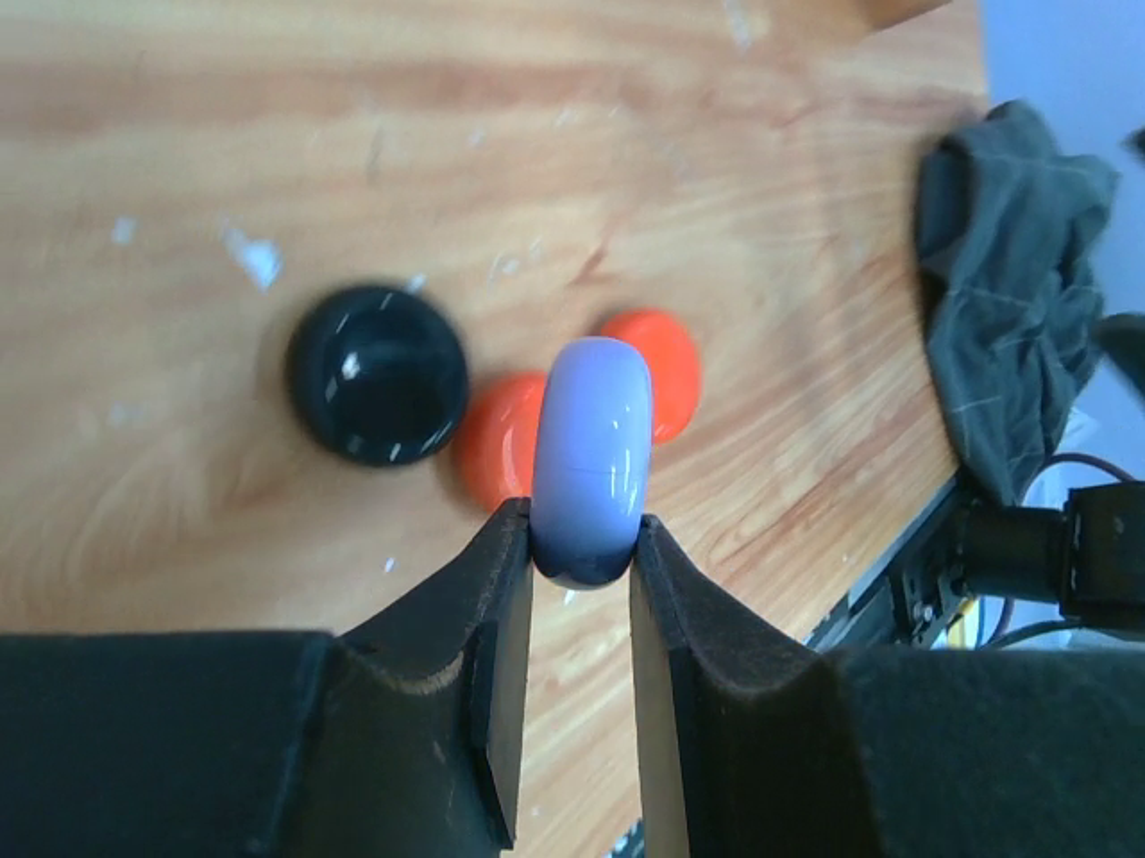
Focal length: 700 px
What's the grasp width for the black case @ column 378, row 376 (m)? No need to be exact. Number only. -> 0.05
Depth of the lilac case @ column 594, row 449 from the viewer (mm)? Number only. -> 115
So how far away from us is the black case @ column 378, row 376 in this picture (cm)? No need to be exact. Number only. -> 17
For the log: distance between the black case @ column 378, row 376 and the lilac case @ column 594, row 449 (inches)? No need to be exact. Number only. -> 3
